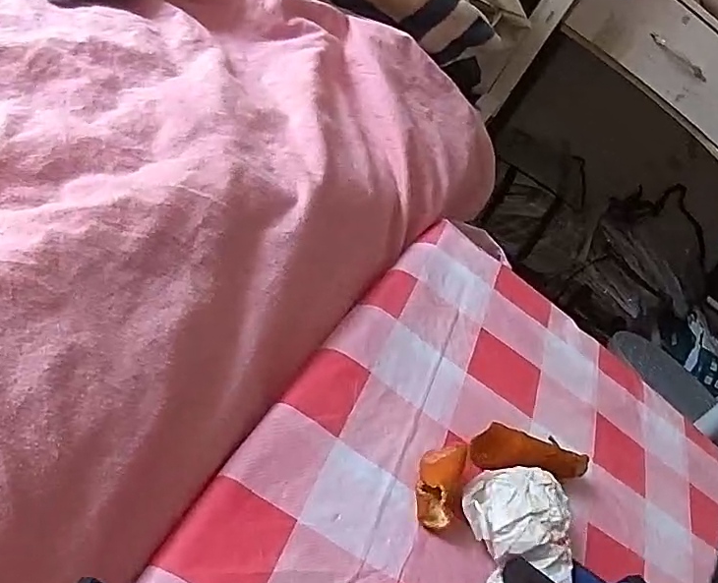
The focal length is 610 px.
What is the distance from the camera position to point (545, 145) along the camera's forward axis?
159.8cm

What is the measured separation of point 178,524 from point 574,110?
1.620 metres

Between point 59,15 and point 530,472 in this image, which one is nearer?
point 530,472

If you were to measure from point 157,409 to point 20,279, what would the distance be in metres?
0.077

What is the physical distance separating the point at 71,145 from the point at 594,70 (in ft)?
5.064

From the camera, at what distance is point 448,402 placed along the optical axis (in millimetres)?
359

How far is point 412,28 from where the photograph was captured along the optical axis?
0.667 m

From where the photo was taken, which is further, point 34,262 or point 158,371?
point 158,371

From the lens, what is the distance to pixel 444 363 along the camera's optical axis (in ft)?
1.258

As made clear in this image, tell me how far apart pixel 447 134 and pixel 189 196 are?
1.149 ft

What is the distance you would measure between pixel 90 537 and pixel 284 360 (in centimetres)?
14.6

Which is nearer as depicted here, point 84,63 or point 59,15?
point 84,63

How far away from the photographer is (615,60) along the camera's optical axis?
1.028 meters

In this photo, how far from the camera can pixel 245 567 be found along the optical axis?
22.3cm

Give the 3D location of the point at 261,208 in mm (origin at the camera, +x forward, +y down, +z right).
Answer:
(331, -46, -53)

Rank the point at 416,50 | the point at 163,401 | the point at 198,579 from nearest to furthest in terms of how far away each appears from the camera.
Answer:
the point at 198,579 < the point at 163,401 < the point at 416,50

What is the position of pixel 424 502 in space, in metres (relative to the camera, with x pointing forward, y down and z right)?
(0.291, 0.105, 0.033)

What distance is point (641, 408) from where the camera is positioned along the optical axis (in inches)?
18.61

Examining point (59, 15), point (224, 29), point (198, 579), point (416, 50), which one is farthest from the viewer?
point (416, 50)

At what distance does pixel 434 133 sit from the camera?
55.6 cm

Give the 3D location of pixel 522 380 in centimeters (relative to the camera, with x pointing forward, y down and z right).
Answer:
(41.3, 6.0, 11.5)

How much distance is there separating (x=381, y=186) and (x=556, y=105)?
1.318 meters

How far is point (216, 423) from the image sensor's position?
262mm
